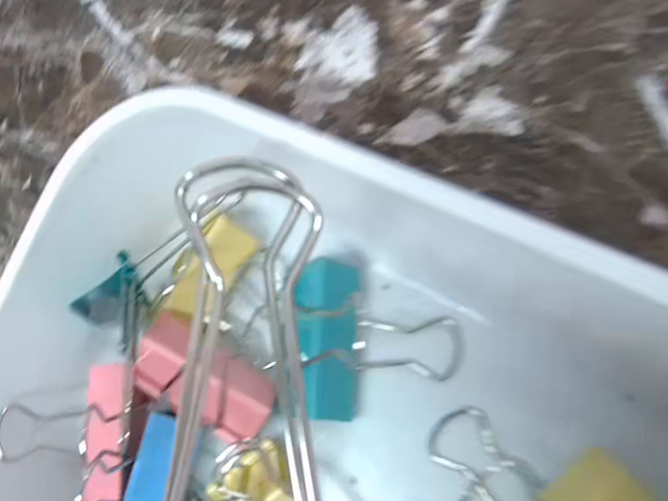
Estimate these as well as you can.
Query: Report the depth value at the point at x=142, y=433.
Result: Around 8.1in.
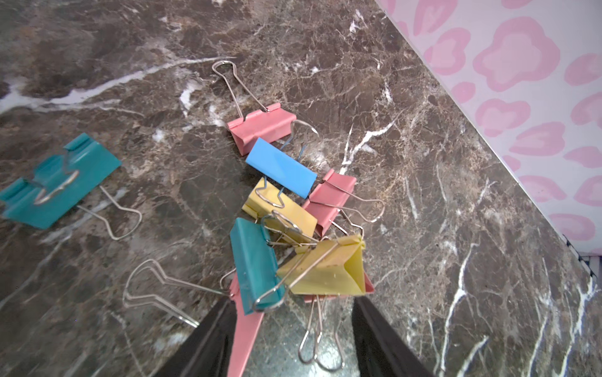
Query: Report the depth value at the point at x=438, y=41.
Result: Around 13.7in.
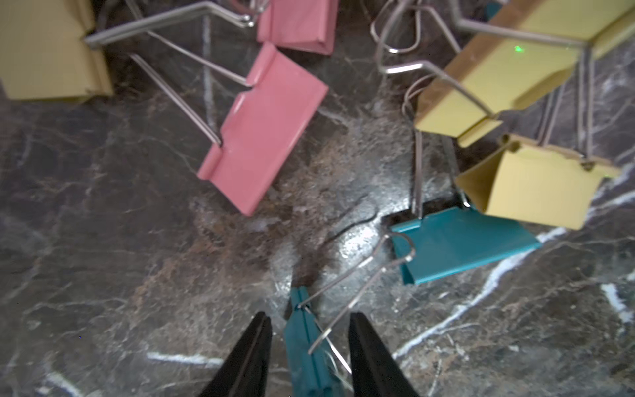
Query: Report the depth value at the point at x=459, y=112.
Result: Around 3.0in.
